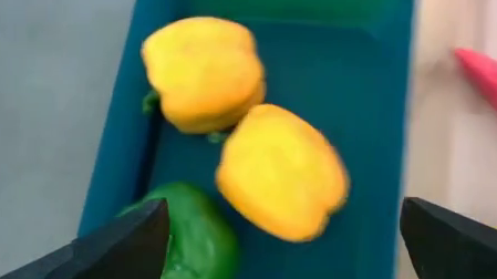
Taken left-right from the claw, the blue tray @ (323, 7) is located 4.5 centimetres to the right.
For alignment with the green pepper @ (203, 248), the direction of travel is left.
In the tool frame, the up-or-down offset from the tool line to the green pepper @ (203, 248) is 5.9 centimetres down.
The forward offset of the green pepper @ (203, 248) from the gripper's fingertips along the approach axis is 6.9 centimetres.
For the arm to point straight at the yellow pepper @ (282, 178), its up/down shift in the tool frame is 2.6 centimetres down.
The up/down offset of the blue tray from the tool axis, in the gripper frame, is 6.8 centimetres up.
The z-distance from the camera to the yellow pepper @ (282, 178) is 20.1 centimetres.
